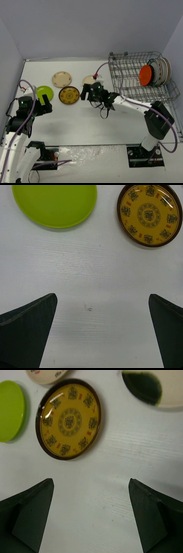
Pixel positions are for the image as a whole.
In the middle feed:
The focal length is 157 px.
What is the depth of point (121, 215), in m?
0.323
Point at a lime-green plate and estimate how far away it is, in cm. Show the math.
Position in the image: (54, 200)
Edge pixels: (17, 204), (95, 204)
Size in the image = 95 - 17 = 78 px
Physical size: about 13.9 cm
Distance from the camera = focal length * physical size / size in the image = 157 * 13.9 / 78 = 28.0 cm
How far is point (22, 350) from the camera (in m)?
0.092
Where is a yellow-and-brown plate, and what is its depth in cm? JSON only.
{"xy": [150, 213], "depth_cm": 34.1}
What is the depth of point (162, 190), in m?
0.342
